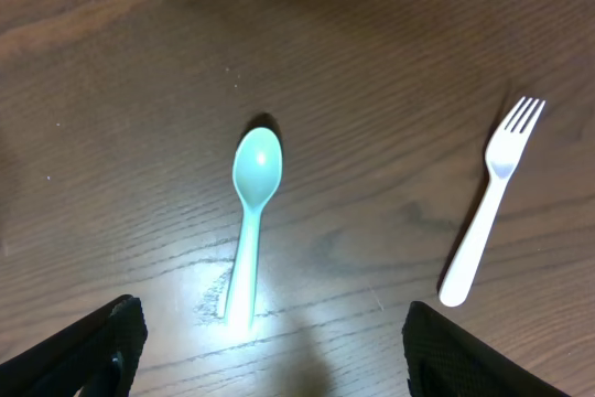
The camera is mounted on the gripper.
The left-right offset of the fork at pixel x=508, y=141 with respect to the end effector is 6.4 inches to the right.
The approach-axis offset between the TCP and the pale green utensil at pixel x=258, y=153 is 6.1 inches.
For the fingertips to be even with the fork at pixel x=508, y=141, the arm must advance 6.5 inches.
